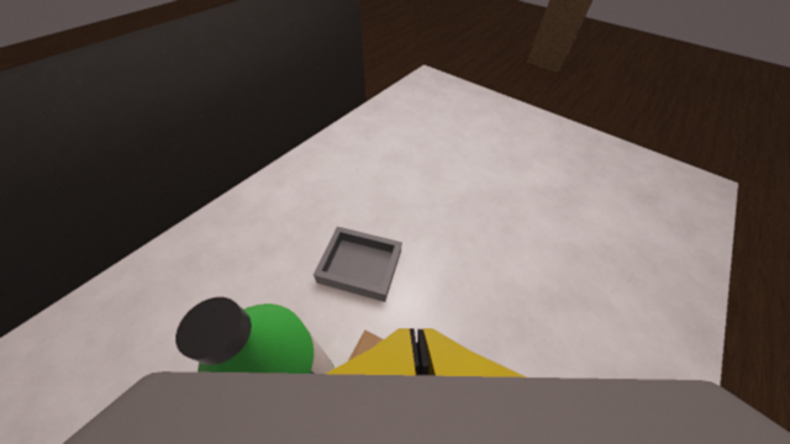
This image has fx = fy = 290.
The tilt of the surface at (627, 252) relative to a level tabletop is 0 degrees.
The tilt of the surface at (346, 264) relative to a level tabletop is 0 degrees.
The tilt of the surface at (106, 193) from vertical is 0 degrees.
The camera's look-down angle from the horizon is 53 degrees.
